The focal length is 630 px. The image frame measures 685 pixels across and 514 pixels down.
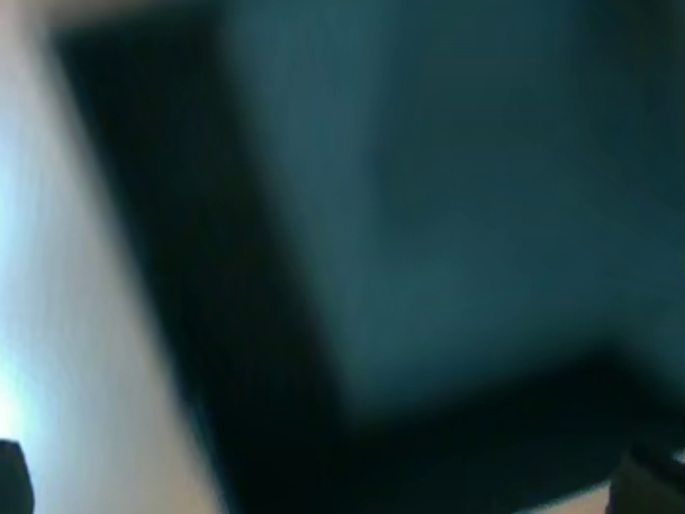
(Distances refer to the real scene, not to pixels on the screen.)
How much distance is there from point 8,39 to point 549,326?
24.4 cm

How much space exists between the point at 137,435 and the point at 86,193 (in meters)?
0.10

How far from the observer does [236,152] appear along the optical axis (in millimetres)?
239

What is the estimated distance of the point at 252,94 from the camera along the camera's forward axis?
0.23m

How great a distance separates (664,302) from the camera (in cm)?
29.3

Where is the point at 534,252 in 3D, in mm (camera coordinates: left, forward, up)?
(-81, 273, 2)

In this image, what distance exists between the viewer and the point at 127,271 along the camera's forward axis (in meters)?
0.24

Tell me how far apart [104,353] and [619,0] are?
0.25 metres

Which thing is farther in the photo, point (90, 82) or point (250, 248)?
point (250, 248)

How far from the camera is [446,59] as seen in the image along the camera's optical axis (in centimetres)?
24.5

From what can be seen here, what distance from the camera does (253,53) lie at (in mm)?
232

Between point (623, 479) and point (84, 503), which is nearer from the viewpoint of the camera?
point (623, 479)

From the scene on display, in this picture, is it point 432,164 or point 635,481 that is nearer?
point 635,481

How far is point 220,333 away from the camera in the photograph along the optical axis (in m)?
0.26

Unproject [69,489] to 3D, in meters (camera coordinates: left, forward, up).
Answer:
(0.117, 0.263, -0.099)

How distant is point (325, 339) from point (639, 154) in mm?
154

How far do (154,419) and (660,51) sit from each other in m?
0.26

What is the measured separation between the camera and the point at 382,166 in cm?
25.0

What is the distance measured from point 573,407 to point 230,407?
149 mm

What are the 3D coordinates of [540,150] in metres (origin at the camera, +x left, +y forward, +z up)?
(-0.080, 0.262, 0.043)

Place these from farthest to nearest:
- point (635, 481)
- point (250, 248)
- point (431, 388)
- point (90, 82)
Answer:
point (431, 388) > point (250, 248) > point (90, 82) > point (635, 481)

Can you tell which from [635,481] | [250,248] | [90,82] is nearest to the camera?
[635,481]

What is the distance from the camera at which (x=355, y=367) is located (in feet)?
0.89
